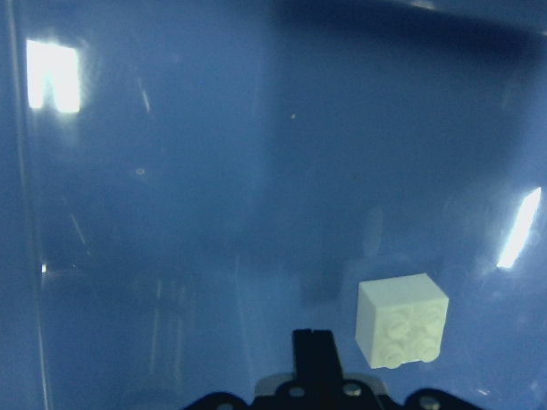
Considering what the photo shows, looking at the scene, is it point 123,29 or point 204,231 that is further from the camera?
point 204,231

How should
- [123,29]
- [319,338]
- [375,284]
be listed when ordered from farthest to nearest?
[375,284]
[319,338]
[123,29]

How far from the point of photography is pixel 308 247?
0.169m

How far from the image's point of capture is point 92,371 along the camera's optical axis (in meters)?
0.172

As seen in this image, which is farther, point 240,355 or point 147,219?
point 240,355

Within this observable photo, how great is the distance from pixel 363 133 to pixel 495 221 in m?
0.079

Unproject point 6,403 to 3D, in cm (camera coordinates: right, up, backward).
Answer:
(-10.4, -7.8, -16.2)

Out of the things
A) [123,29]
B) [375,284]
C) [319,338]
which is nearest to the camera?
[123,29]

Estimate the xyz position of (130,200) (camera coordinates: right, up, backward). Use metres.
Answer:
(-0.051, 0.002, -0.147)

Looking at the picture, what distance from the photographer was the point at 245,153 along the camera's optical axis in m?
0.148

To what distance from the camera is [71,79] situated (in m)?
0.129

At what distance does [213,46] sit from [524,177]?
0.139 meters

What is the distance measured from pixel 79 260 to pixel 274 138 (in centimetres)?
8.4

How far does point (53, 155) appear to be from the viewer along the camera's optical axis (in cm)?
13.6

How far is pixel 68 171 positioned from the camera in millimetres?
139

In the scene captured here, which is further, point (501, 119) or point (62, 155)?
point (501, 119)

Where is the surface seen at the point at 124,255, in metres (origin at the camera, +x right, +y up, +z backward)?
(-0.055, -0.019, -0.154)

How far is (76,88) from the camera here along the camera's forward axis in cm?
13.0

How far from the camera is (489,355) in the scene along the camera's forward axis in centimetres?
21.7

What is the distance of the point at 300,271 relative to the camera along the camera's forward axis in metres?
0.173

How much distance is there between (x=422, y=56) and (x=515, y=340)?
0.161 m

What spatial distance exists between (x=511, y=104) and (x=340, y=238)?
8.5 cm

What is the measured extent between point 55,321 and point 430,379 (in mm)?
181
